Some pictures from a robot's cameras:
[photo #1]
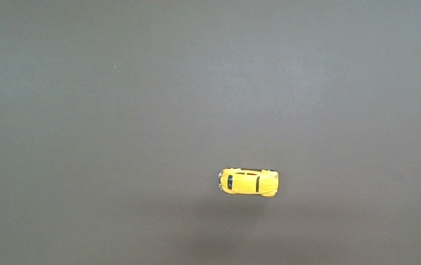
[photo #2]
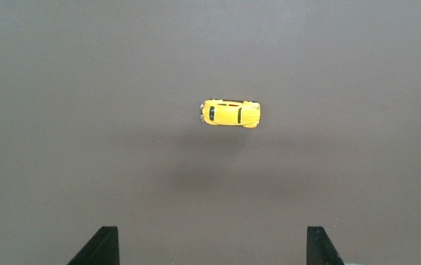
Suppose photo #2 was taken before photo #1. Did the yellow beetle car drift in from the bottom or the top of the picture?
The top
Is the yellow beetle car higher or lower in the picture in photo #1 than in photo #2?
Lower
